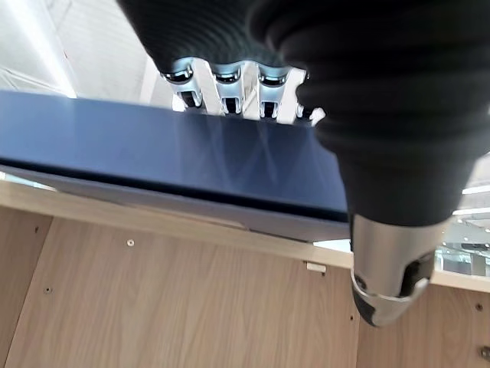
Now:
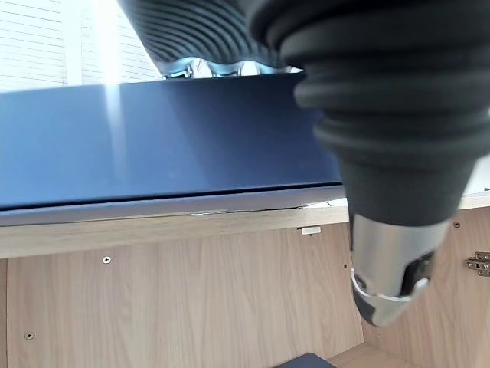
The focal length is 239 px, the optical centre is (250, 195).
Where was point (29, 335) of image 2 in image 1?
[47, 289]
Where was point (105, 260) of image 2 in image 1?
[129, 242]
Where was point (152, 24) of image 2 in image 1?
on the gripper
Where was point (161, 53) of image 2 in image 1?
on the gripper
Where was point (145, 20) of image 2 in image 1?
on the gripper
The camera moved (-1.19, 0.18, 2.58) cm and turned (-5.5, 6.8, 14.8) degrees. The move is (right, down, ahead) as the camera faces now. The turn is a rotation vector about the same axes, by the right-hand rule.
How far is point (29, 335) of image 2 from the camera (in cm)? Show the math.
Same point in image 1: (47, 289)
Lens distortion: small
Corrected for the turn = (47, 289) rotated by (5.5, -6.8, -14.8) degrees = (35, 327)
Disparity in y = 327 - 335 = -8 px, too small to triangulate
Estimated depth ≈ 27.8 cm
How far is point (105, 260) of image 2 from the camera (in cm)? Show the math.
Same point in image 1: (129, 242)
Lens distortion: small
Corrected for the turn = (129, 242) rotated by (5.5, -6.8, -14.8) degrees = (109, 255)
Disparity in y = 255 - 260 = -5 px, too small to triangulate
Estimated depth ≈ 31.7 cm
